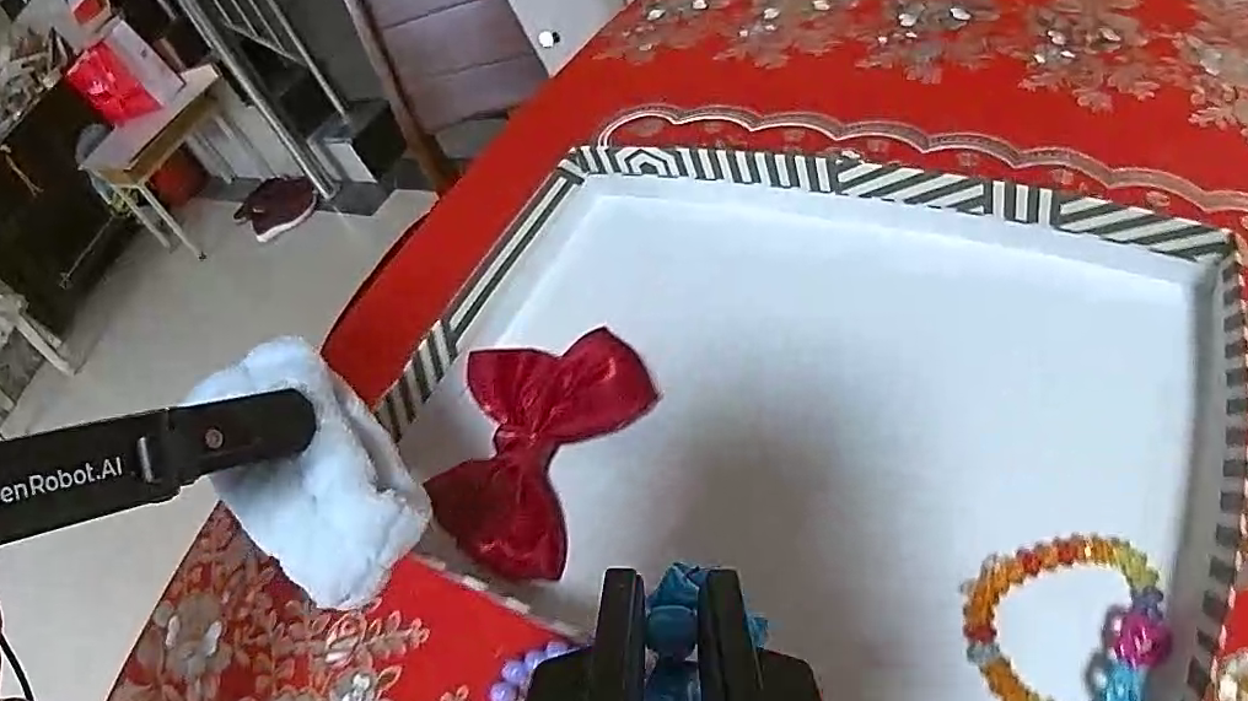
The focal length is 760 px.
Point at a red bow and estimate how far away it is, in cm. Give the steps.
Location: (543, 446)
Edge pixels: (465, 553), (589, 331)
Span in the image = sqrt((589 - 465)^2 + (553 - 331)^2) = 254 px
True span ≈ 10.6 cm
Distance from the camera = focal length * true span / span in the image = 760 * 10.6 / 254 = 31.7 cm
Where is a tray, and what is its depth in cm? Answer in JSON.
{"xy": [892, 213], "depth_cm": 32.5}
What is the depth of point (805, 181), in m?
0.337
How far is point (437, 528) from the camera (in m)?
0.309
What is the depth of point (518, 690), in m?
0.261
